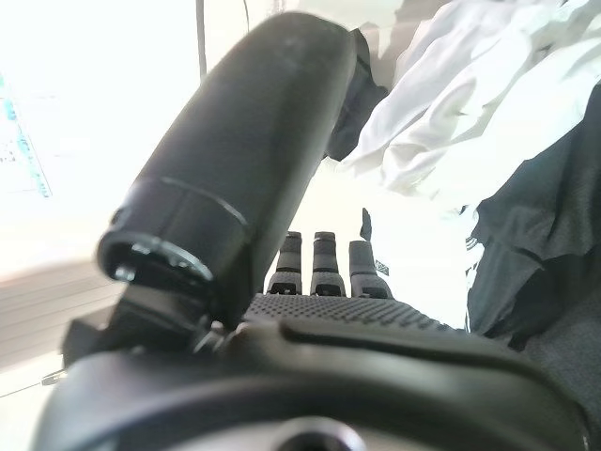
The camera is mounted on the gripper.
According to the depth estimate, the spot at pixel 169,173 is 5 cm from the camera.
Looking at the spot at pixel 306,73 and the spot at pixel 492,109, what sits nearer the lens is the spot at pixel 306,73.
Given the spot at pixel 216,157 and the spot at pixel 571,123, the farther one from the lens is the spot at pixel 571,123.
